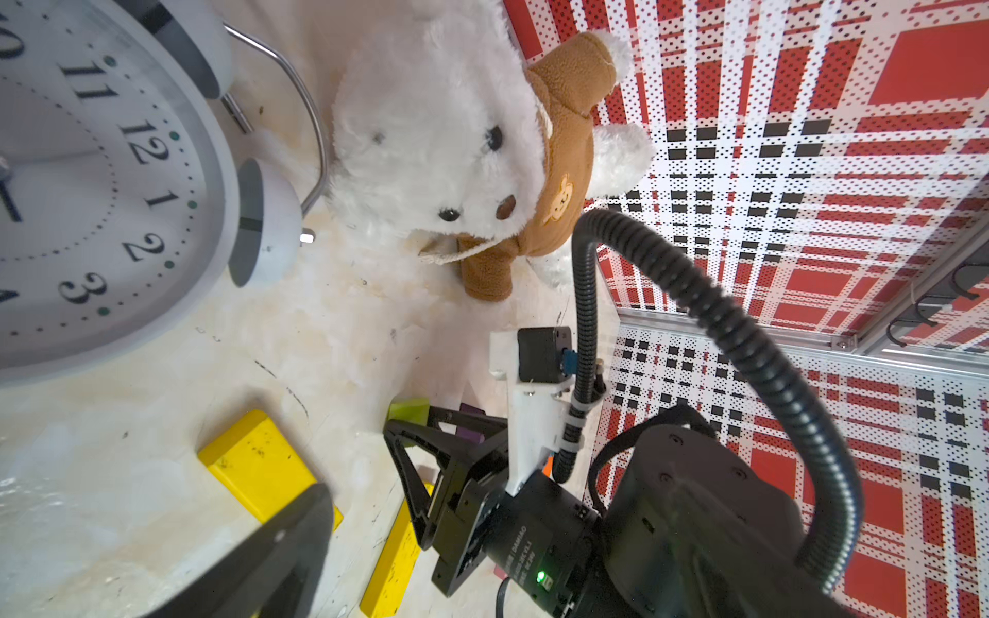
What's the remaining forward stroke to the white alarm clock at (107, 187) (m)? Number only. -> 0.043
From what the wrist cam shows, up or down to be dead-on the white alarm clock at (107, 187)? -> up
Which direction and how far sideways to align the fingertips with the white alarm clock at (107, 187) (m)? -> left by 0.115
